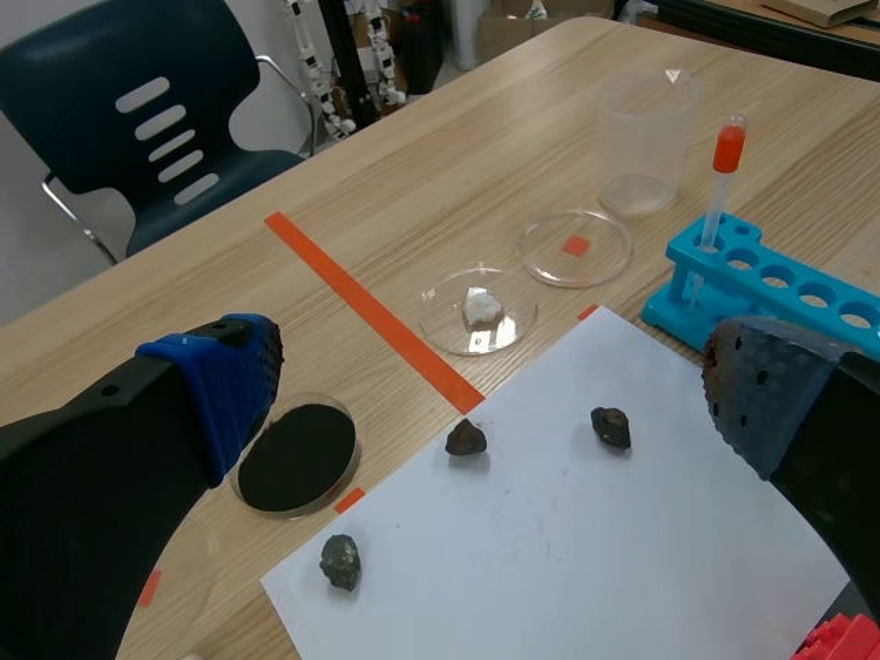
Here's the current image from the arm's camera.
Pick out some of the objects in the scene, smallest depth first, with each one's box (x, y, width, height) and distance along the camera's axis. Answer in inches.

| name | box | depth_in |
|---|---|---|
| test tube with red cap | [690, 114, 57, 195] | 10.3 |
| dark rock | [320, 535, 40, 56] | 11.5 |
| white paper sheet | [263, 309, 583, 351] | 12.1 |
| blue test tube rack | [642, 214, 238, 146] | 12.1 |
| clear petri dish | [118, 517, 99, 142] | 12.3 |
| dark rock | [591, 407, 40, 43] | 12.6 |
| dark rock | [446, 419, 41, 37] | 12.9 |
| petri dish with black powder | [231, 393, 129, 125] | 14.0 |
| clear plastic beaker | [597, 69, 103, 147] | 15.8 |
| clear petri dish | [419, 265, 119, 91] | 16.5 |
| clear petri dish | [518, 210, 114, 77] | 17.7 |
| dark blue chair | [0, 0, 315, 263] | 39.0 |

